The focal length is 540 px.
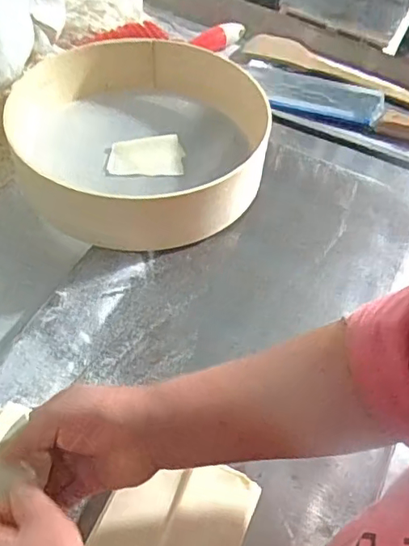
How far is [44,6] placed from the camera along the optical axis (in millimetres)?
757

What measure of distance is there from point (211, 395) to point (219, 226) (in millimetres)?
303

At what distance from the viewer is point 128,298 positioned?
0.56m

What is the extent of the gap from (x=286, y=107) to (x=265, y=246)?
10.41 inches

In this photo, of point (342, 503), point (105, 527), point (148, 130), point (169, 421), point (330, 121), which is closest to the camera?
point (169, 421)

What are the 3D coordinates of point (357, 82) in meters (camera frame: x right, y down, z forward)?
(0.235, -0.292, 0.868)

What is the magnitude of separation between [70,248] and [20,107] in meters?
0.17

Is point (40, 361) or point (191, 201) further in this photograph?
point (191, 201)

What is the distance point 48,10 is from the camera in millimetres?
765

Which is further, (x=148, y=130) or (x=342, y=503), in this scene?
(x=148, y=130)

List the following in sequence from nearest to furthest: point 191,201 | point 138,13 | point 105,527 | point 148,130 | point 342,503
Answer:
point 105,527
point 342,503
point 191,201
point 148,130
point 138,13

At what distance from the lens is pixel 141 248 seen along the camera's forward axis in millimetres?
596

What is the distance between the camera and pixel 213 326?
1.836 feet

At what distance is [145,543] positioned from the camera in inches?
15.59

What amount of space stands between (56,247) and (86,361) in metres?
0.16

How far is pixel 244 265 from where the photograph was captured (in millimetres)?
611

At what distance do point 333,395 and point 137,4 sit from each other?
0.77 m

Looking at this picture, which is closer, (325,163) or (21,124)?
(21,124)

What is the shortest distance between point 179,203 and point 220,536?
1.035 feet

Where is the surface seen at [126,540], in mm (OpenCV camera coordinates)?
(-60, 205, 398)

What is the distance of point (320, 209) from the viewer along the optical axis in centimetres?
68.6

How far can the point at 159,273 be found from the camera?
586 mm

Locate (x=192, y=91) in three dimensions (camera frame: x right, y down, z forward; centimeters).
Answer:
(-1.7, -25.5, 78.0)
